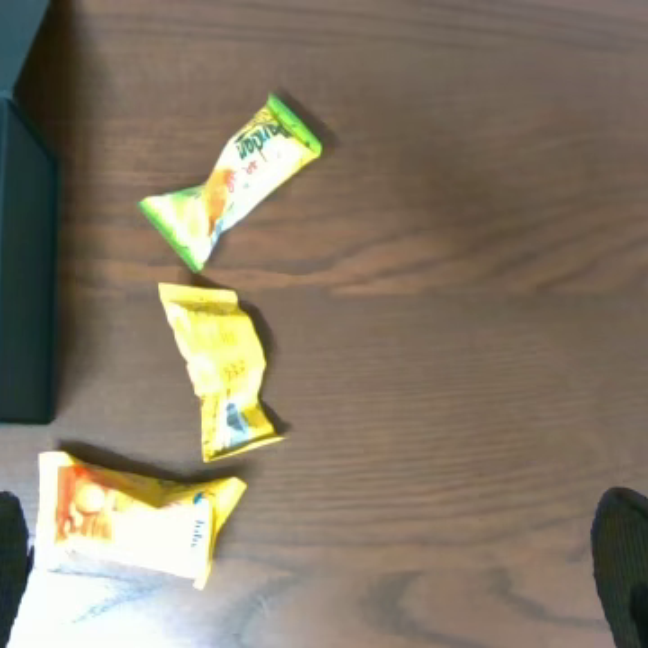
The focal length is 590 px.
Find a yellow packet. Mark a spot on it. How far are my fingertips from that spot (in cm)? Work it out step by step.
Where the fingertips would meet: at (299, 535), depth ~ 9.5 cm
Yellow packet: at (211, 324), depth ~ 35.7 cm
Ahead = object depth - fingertip depth = 35.7 - 9.5 = 26.2 cm
Right of the fingertips ~ -5.4 cm
Down from the fingertips ~ -3.2 cm
Total distance = sqrt(ahead**2 + right**2 + down**2) = sqrt(26.2**2 + (-5.4)**2 + (-3.2)**2) = 26.9 cm
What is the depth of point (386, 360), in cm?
39.1
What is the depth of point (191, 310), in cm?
35.5
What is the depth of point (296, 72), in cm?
42.6
